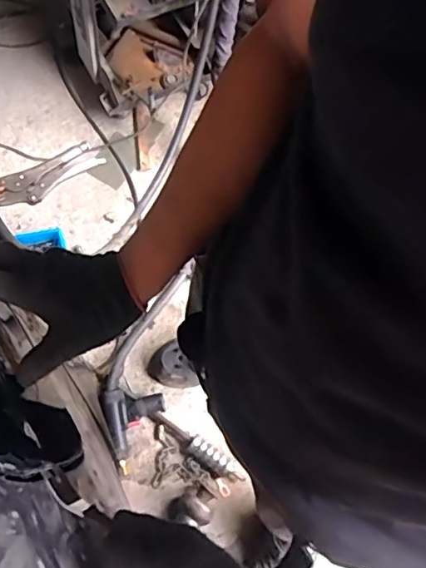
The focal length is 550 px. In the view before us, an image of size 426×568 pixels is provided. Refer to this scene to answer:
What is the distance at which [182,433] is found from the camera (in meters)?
1.34

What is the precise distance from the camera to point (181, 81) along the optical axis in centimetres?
159.5

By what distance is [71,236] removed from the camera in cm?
150.8

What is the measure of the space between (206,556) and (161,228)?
0.24m

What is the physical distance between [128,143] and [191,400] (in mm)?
753

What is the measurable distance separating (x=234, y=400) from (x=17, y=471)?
16.5 centimetres

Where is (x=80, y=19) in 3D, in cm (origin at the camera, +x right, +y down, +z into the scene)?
(-37.7, -74.7, 146.1)

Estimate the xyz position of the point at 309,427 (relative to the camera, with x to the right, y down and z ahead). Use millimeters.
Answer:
(54, 87, 362)

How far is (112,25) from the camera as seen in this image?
64.75 inches

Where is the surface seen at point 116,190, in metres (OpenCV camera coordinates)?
(-0.291, -0.277, 1.578)

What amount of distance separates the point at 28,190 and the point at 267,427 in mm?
475

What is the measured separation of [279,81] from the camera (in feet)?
1.35

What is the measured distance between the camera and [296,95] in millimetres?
414

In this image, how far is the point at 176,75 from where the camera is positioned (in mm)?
1629

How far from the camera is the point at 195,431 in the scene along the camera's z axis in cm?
135.3

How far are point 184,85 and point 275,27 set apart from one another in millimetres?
1269

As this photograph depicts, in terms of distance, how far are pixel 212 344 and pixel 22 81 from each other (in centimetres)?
158.8

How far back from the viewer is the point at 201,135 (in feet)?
1.46
